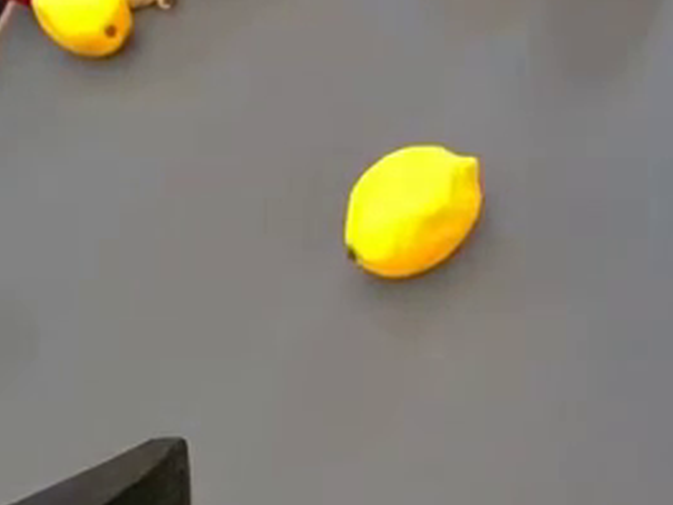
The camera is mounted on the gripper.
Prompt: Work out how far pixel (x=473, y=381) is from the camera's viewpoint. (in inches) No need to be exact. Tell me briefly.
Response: From where the picture was taken, pixel (x=473, y=381) is about 14 inches away.

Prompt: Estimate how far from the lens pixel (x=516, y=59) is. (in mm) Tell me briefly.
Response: In camera coordinates, pixel (x=516, y=59) has a depth of 459 millimetres.

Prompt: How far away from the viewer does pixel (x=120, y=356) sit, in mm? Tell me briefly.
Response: Pixel (x=120, y=356) lies at roughly 405 millimetres from the camera.

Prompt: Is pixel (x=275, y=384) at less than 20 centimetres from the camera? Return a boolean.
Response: false

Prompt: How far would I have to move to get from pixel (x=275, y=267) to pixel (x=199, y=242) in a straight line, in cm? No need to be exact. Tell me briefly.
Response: Going straight from pixel (x=275, y=267) to pixel (x=199, y=242) covers 5 centimetres.

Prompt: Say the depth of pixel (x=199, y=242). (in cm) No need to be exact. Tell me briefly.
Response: Looking through the camera, pixel (x=199, y=242) is about 44 centimetres away.

